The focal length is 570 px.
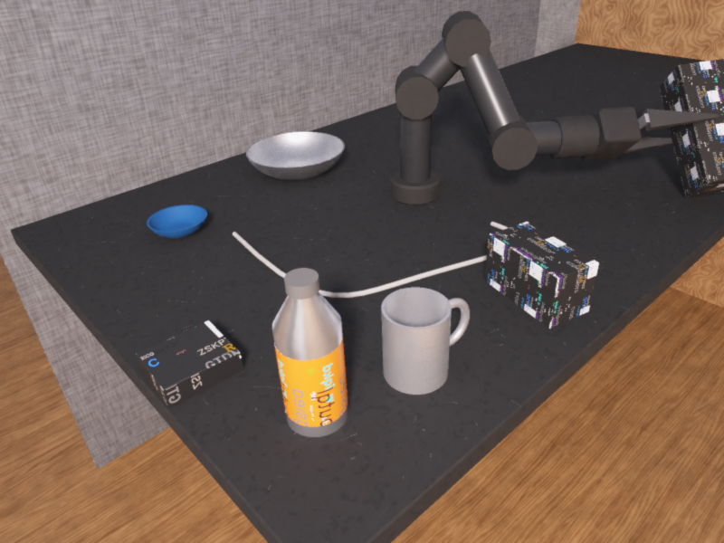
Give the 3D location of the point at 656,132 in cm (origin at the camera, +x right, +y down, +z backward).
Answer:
(62.4, -29.4, -121.7)

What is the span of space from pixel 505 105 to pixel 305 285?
51.6cm

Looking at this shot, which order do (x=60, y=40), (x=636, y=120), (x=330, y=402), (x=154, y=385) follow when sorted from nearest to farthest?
(x=330, y=402) < (x=154, y=385) < (x=636, y=120) < (x=60, y=40)

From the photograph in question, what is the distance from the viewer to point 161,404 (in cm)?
61.2

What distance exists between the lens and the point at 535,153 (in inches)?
33.56

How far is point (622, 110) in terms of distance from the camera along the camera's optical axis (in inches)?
34.24

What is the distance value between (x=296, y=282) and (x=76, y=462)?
1325mm

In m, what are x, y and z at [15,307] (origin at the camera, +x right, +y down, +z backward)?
(-1.276, 0.132, -2.120)

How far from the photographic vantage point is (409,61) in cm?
169.1

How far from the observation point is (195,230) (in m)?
0.90

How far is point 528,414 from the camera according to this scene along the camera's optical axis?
609 mm

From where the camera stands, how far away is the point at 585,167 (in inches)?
42.48

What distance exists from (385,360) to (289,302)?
15.3 cm

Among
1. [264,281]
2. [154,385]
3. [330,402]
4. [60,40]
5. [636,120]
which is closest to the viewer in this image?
[330,402]

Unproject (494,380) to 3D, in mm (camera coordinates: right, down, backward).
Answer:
(143, 117, -619)

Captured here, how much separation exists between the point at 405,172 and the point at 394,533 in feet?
2.02

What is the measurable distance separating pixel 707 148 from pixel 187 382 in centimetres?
82.9

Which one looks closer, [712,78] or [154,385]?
[154,385]

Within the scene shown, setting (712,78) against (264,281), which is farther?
(712,78)

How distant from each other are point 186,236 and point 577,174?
70.1cm

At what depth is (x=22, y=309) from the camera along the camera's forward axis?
2108 mm

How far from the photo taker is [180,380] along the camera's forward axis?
60.0cm
